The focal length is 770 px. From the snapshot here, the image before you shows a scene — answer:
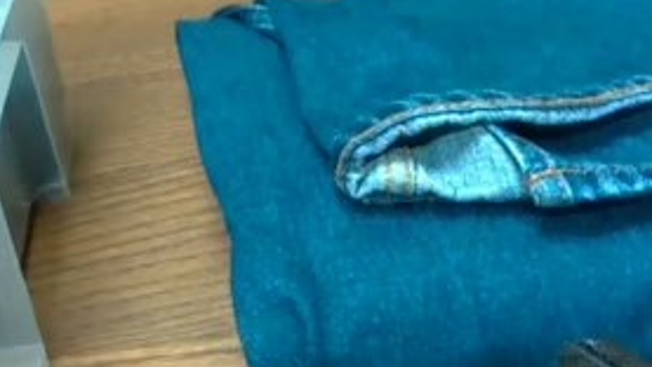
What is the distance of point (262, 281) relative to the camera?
0.902 ft

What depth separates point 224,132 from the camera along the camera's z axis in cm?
33.5

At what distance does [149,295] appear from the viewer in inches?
13.31

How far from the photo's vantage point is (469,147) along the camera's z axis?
0.972ft

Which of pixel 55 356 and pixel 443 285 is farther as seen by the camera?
pixel 55 356

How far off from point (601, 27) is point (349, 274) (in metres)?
0.20

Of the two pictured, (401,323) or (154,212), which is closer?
(401,323)

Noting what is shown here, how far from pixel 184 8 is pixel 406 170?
0.30m

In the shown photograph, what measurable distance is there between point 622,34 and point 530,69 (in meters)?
0.06

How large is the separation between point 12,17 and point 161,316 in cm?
14.0

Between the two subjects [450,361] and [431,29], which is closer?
[450,361]

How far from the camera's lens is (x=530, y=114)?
30.4 centimetres

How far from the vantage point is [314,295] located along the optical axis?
0.892ft

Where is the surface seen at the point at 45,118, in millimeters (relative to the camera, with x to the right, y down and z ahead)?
(-139, -31, 363)

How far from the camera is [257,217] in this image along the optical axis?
11.65 inches

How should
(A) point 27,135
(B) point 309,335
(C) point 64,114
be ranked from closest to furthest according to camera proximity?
(B) point 309,335 → (A) point 27,135 → (C) point 64,114

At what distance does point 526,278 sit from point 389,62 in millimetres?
107

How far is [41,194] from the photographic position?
0.39 meters

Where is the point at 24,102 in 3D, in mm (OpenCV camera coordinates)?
(-138, -36, 333)

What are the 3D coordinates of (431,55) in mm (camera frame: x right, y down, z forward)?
(45, -56, 339)

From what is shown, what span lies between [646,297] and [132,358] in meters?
0.19

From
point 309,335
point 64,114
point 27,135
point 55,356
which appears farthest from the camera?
point 64,114

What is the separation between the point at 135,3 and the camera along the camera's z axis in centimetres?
55.7
